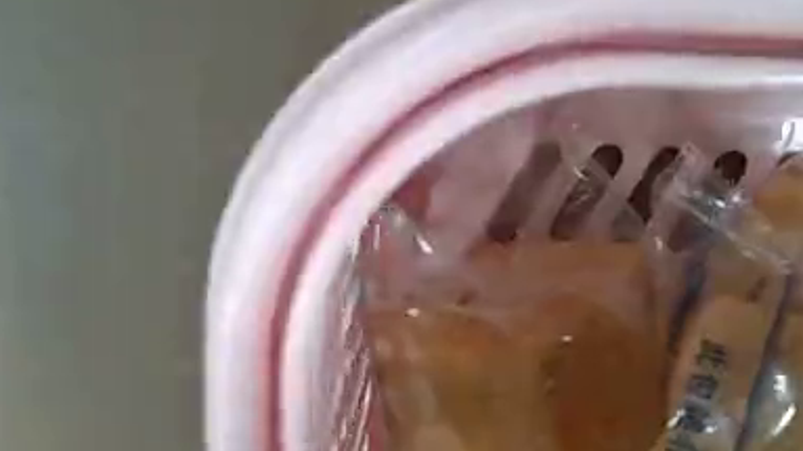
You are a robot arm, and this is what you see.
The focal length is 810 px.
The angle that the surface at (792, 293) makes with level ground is 67°.
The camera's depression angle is 75°.
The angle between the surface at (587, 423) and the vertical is 33°.
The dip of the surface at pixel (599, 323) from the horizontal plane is 70°.
